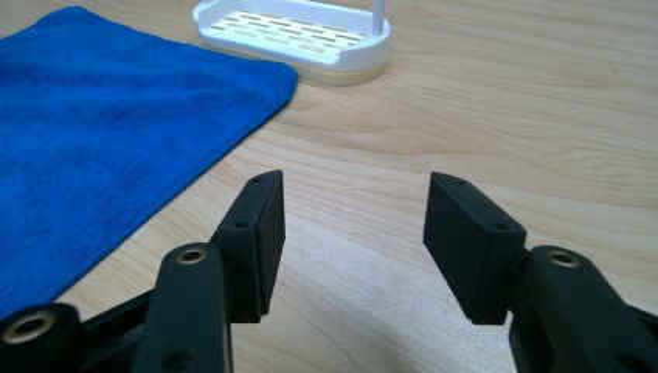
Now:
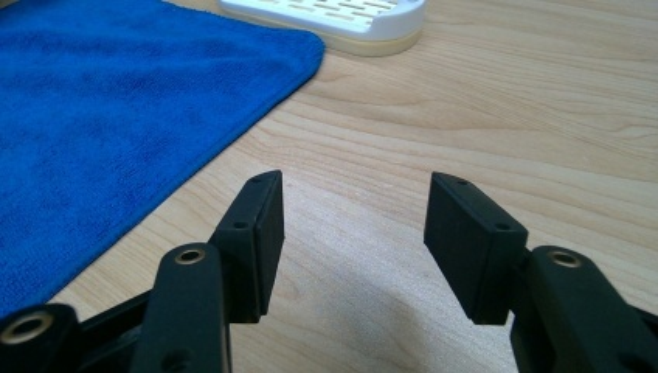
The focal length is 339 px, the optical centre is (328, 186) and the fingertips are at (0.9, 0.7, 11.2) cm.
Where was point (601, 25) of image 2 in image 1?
[554, 54]
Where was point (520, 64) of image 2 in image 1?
[478, 91]
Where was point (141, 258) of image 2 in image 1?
[117, 282]
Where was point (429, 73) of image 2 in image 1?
[393, 101]
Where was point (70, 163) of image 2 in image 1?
[54, 192]
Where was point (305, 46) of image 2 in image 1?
[279, 77]
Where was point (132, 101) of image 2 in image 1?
[115, 132]
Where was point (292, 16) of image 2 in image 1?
[268, 48]
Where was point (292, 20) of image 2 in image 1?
[267, 53]
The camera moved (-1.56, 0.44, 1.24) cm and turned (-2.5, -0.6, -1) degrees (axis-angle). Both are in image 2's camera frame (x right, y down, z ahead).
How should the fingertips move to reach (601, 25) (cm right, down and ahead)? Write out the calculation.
Same point in image 1: (554, 54)
Lens distortion: small
Without the rotation = (554, 54) rotated by (2.5, 0.6, 1) degrees = (566, 40)
Shift in x = 566 - 601 = -35 px
Pixels from centre = 566 - 328 = 238 px
Depth = (focal length * move right - pixels from centre * move ahead) / shift = (339 * (-1.56) - 238 * 1.24) / (-35) = (-528.84 - 295.12) / (-35) = -823.96 / (-35) = 23.5 cm
Right of the camera: about 19.1 cm
Down from the camera: about -11.3 cm
From the fingertips = (right, down, depth) - fingertips = (19.1, -11.3, 23.5) - (0.9, 0.7, 11.2) = (18.2, -12.0, 12.3) cm
Between the fingers? no
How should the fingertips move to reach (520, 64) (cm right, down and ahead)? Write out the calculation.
Same point in image 1: (478, 91)
Lens distortion: small
Without the rotation = (478, 91) rotated by (2.5, 0.6, 1) degrees = (486, 77)
Shift in x = 486 - 520 = -34 px
Pixels from centre = 486 - 328 = 158 px
Depth = (focal length * move right - pixels from centre * move ahead) / shift = (339 * (-1.56) - 158 * 1.24) / (-34) = (-528.84 - 195.92) / (-34) = -724.76 / (-34) = 21.3 cm
Right of the camera = (x - centre x) * depth / focal length = (520 - 328) * 21.3 / 339 = 12.1 cm
Down from the camera = (y - centre y) * depth / focal length = (64 - 186) * 21.3 / 339 = -7.7 cm
From the fingertips = (right, down, depth) - fingertips = (12.1, -7.7, 21.3) - (0.9, 0.7, 11.2) = (11.2, -8.4, 10.1) cm
Between the fingers? no
